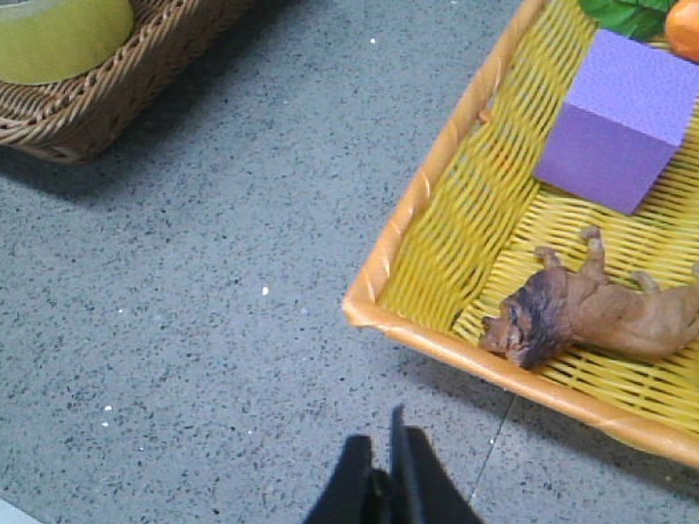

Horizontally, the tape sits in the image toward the left.
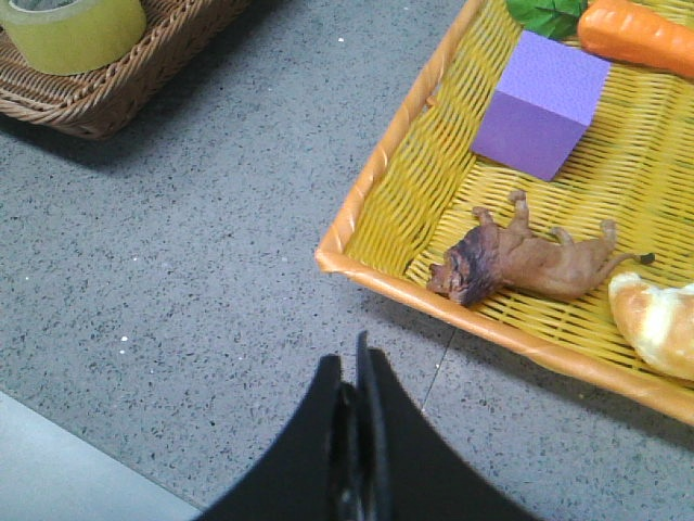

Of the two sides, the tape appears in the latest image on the left.
